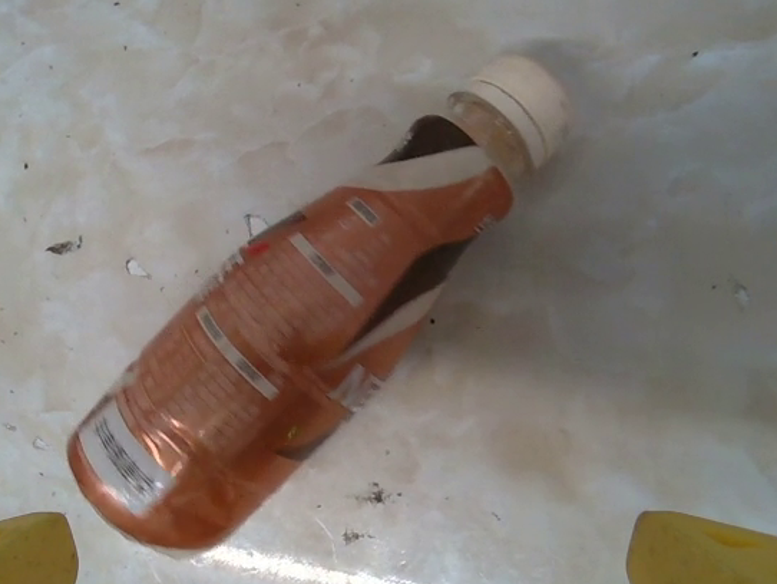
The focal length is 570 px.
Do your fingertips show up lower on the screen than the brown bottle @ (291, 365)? yes
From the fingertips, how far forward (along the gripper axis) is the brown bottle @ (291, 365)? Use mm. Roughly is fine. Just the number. 42
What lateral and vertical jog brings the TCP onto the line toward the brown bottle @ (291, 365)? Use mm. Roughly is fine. 13 left, 9 up
